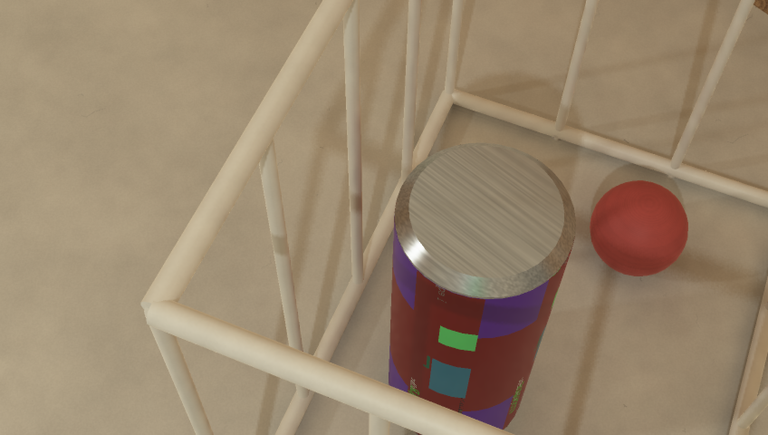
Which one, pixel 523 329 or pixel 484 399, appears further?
pixel 484 399

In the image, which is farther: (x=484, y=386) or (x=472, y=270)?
(x=484, y=386)

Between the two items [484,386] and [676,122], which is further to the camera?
[676,122]

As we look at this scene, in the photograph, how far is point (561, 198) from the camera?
298 millimetres

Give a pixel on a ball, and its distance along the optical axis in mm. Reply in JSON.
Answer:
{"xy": [638, 228], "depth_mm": 407}

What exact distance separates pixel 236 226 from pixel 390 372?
107mm

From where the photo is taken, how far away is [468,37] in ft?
1.662

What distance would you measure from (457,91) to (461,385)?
179 mm

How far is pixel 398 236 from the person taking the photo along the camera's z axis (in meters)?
0.296

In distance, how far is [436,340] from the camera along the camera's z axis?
0.318 meters

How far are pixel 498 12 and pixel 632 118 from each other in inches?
3.49

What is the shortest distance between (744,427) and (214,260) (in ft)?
0.738

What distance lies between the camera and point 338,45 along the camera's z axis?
1.651 ft

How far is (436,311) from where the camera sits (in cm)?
30.2

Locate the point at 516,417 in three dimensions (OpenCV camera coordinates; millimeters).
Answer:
(52, 79, 404)

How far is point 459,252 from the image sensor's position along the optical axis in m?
0.289

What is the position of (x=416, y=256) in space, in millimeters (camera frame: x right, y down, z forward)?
(9, 11, 291)

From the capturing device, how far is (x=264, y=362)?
218mm
